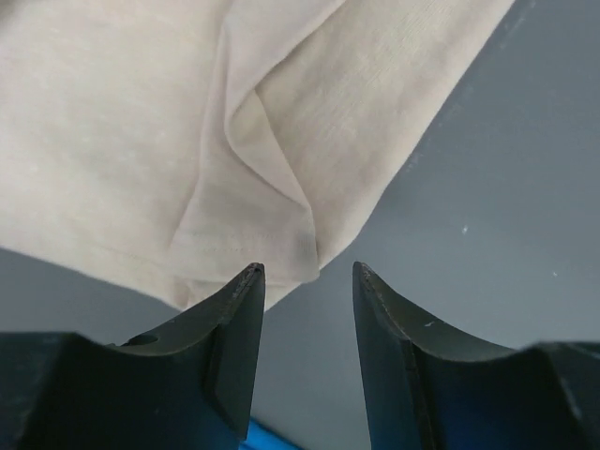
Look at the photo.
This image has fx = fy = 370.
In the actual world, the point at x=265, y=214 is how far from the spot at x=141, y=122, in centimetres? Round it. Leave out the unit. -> 8
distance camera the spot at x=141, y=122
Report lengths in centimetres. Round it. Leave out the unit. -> 18
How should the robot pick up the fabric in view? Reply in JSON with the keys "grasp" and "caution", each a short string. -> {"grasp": "pinch a raised fold or a loose corner between the two fingers", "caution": "lift slowly so the fabric doesn't slip or bunch up"}
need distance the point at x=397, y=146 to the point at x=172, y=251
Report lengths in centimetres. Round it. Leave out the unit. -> 13
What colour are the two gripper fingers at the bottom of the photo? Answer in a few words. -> Black
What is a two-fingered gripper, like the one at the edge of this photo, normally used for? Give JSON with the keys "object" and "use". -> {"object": "two-fingered gripper", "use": "grasping, holding and moving things"}
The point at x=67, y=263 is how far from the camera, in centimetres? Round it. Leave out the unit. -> 21
